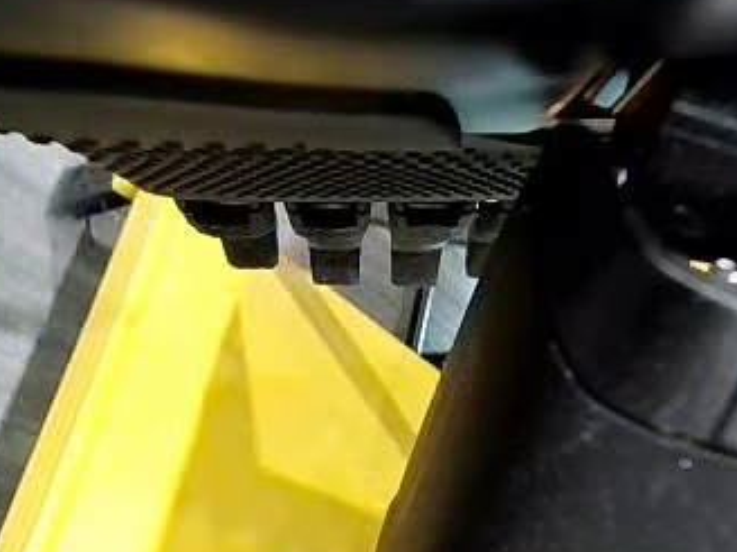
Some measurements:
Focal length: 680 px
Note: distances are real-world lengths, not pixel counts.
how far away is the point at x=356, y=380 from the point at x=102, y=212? They're about 30.9 centimeters apart.
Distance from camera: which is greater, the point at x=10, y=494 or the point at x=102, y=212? Looks like the point at x=102, y=212.
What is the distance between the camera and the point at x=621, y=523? Approximately 6.3 centimeters.
